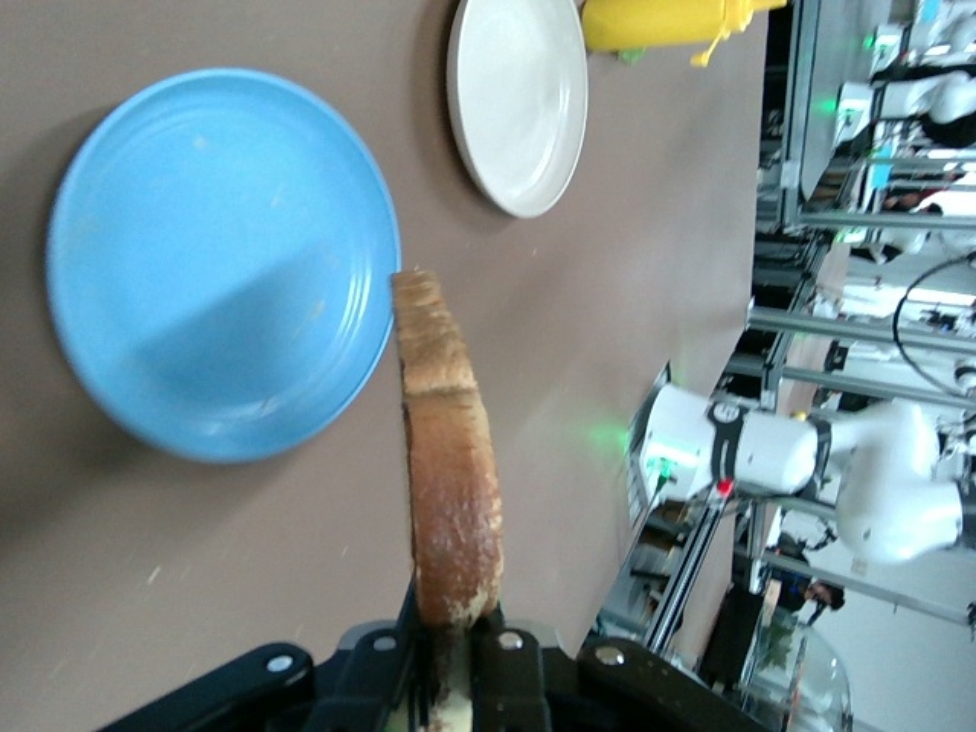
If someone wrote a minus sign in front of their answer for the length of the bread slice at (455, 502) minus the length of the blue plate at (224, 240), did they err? No.
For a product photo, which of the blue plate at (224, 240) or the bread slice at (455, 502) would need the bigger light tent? The blue plate.
